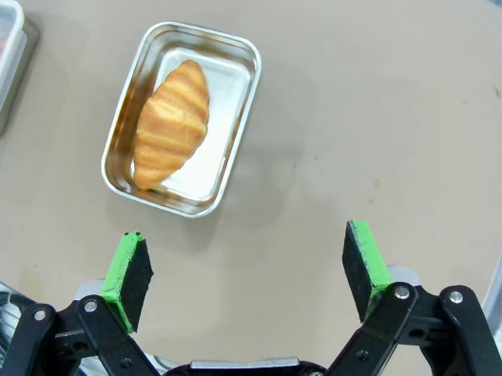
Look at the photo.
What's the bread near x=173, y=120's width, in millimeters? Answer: approximately 70 millimeters
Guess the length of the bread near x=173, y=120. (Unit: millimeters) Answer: approximately 118 millimeters
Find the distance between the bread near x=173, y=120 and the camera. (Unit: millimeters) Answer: approximately 336 millimeters
